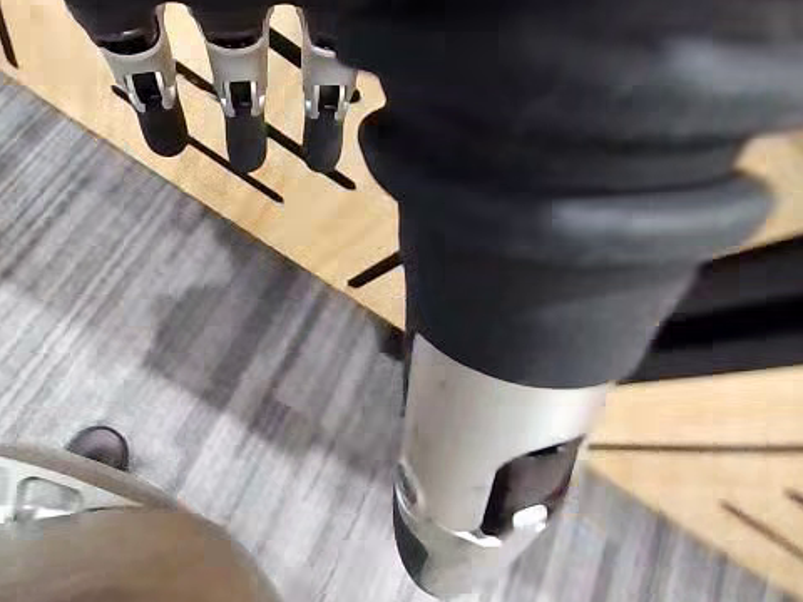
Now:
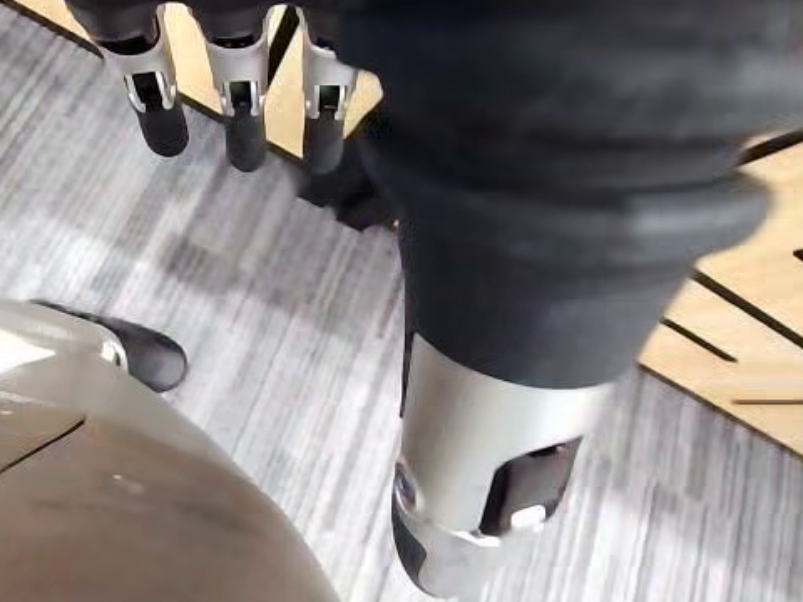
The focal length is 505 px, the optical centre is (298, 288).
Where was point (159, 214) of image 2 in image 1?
[246, 366]
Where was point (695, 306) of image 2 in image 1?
[802, 524]
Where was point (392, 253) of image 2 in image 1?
hidden
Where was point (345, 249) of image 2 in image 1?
hidden
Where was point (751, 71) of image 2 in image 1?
on the gripper
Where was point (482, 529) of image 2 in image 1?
on the gripper
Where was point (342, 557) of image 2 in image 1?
out of view
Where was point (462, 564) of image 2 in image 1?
on the gripper
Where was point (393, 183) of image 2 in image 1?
on the gripper
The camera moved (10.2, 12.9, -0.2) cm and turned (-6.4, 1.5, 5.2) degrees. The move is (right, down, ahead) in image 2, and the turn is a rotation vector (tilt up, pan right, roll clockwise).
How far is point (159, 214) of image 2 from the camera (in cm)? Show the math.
In image 1: (246, 366)
Lens distortion: small
Corrected for the turn = (246, 366) rotated by (6.4, -1.5, -5.2) degrees = (238, 314)
Parallax in y = 314 - 214 = 100 px
Pixels from centre = 314 - 288 = 26 px
Depth = (focal length * move down - pixels from centre * move ahead) / parallax = (505 * 12.9 - 26 * (-0.2)) / 100 = (6514.5 - (-5.2)) / 100 = 6519.7 / 100 = 65.2 cm
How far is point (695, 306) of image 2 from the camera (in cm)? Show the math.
In image 1: (802, 524)
Lens distortion: small
Corrected for the turn = (802, 524) rotated by (6.4, -1.5, -5.2) degrees = (773, 411)
Parallax in y = 411 - 306 = 105 px
Pixels from centre = 411 - 288 = 123 px
Depth = (focal length * move down - pixels from centre * move ahead) / parallax = (505 * 12.9 - 123 * (-0.2)) / 105 = (6514.5 - (-24.6)) / 105 = 6539.1 / 105 = 62.3 cm
